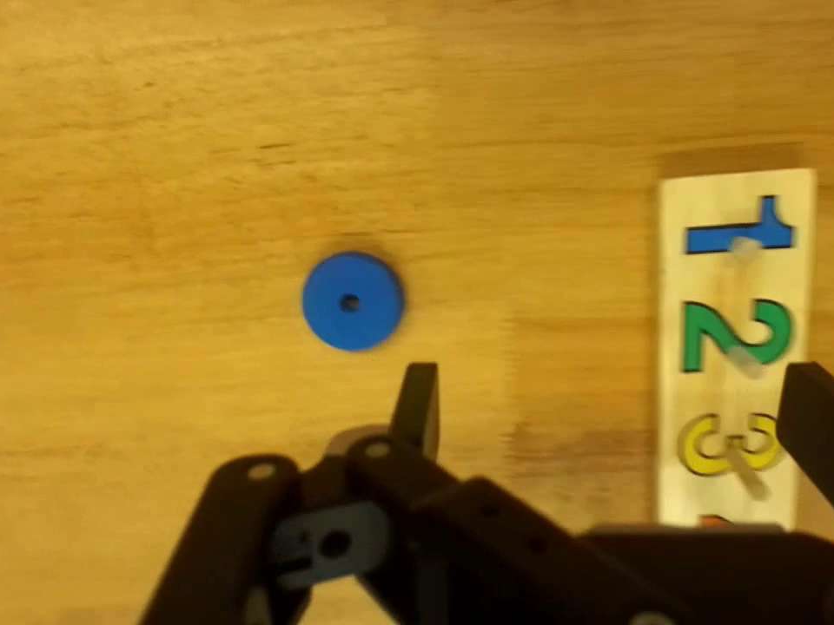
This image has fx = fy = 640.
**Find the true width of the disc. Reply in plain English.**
The true width of the disc is 39 millimetres.

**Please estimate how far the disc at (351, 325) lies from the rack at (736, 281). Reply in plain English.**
The estimated distance from the rack to the disc is 148 millimetres.

